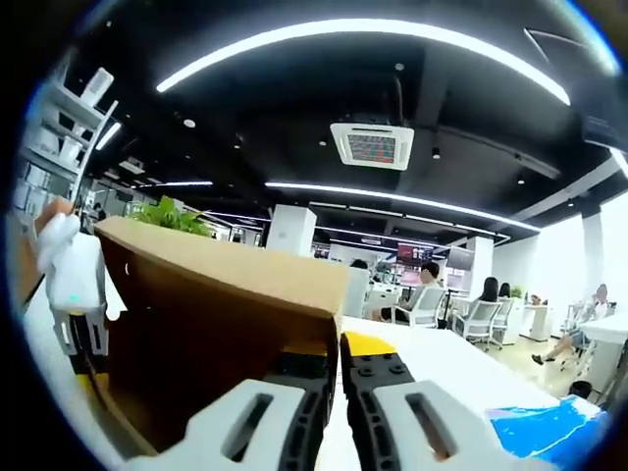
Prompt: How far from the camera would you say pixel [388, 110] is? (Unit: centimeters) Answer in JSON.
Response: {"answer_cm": 195.2}

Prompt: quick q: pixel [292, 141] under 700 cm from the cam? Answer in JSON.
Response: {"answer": true}

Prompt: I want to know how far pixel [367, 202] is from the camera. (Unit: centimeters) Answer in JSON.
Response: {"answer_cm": 432.7}

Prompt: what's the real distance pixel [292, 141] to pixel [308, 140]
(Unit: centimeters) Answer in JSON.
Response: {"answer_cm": 25.5}

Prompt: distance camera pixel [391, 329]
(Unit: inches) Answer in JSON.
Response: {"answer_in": 30.4}

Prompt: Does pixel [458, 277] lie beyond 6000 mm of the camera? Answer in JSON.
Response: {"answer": false}

